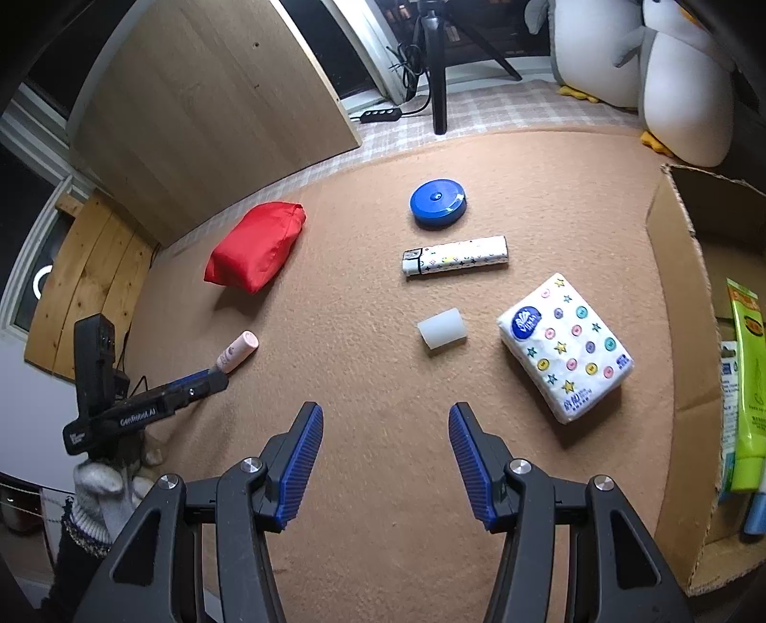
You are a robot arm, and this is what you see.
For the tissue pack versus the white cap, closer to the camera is the tissue pack.
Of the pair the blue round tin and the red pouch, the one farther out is the red pouch.
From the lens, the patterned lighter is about 8 inches away.
